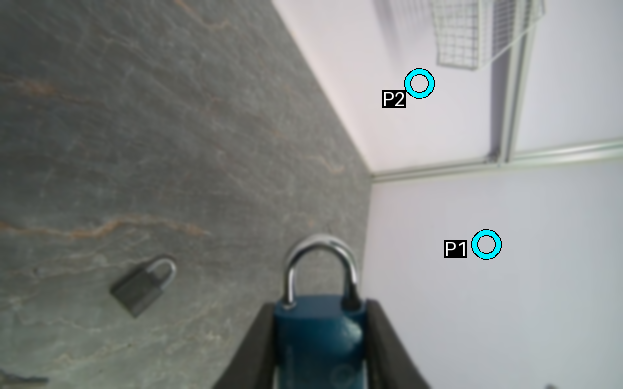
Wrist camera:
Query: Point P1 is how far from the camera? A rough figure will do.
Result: It's 591 millimeters away.
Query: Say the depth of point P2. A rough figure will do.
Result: Around 529 millimeters.
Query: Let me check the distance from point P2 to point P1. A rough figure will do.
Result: Around 439 millimeters.
